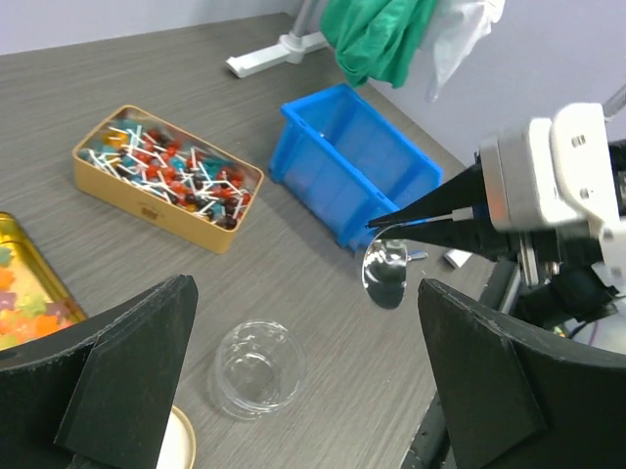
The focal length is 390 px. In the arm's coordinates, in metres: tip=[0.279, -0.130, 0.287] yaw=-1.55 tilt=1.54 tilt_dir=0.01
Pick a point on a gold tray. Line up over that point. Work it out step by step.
Gold tray: at (35, 293)
Going straight down, the gripper lands at: (197, 427)
Gap right in the image ≈ -0.165 m
Gap up in the image ≈ 0.096 m
Image right, in the arm's axes = (cos(yaw), sin(yaw)) = (cos(-1.55), sin(-1.55)) = (0.021, -1.000)
Image up, in the arm's axes = (-sin(yaw), cos(yaw)) = (1.000, 0.021)
Move = gap right · image right + gap up · image up = -0.165 · (0.021, -1.000) + 0.096 · (1.000, 0.021) = (0.093, 0.167) m
Target = tip + move = (0.279, -0.130) + (0.093, 0.167) = (0.372, 0.037) m
Distance to move = √(0.093² + 0.167²) = 0.191 m
Lined up to begin with (within 0.02 m)? 0.191 ≥ 0.02, so no
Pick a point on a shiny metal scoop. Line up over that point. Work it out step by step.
Shiny metal scoop: at (383, 269)
Going straight down, the gripper lands at: (197, 427)
Gap right in the image ≈ 0.101 m
Gap up in the image ≈ 0.086 m
Image right, in the arm's axes = (cos(yaw), sin(yaw)) = (cos(-1.55), sin(-1.55)) = (0.021, -1.000)
Image up, in the arm's axes = (-sin(yaw), cos(yaw)) = (1.000, 0.021)
Move = gap right · image right + gap up · image up = 0.101 · (0.021, -1.000) + 0.086 · (1.000, 0.021) = (0.088, -0.099) m
Target = tip + move = (0.279, -0.130) + (0.088, -0.099) = (0.367, -0.229) m
Distance to move = √(0.088² + (-0.099)²) = 0.132 m
Lined up to begin with (within 0.02 m)? 0.132 ≥ 0.02, so no
